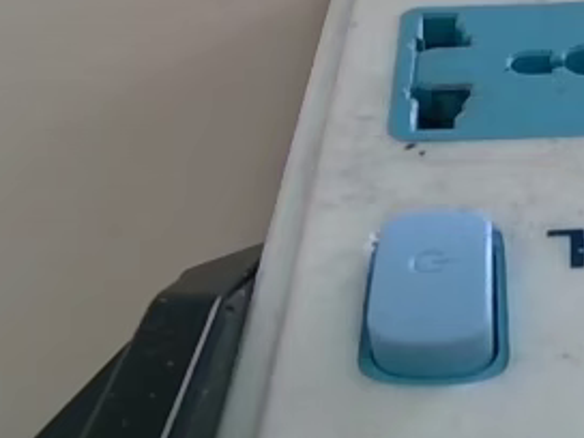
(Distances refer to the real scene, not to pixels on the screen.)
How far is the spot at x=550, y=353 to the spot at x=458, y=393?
~0.9 cm
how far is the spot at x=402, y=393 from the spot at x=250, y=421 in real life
~1.3 cm
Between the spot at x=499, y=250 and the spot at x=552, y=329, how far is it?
~1.0 cm
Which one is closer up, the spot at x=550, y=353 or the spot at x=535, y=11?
The spot at x=550, y=353
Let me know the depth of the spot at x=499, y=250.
~7.6 cm
